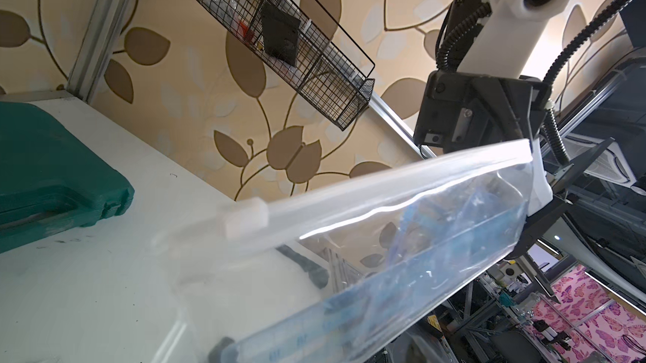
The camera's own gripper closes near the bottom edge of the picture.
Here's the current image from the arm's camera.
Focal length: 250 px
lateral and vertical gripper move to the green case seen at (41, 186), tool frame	left by 32.7 centimetres, down by 2.1 centimetres
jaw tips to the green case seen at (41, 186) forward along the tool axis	20.7 centimetres
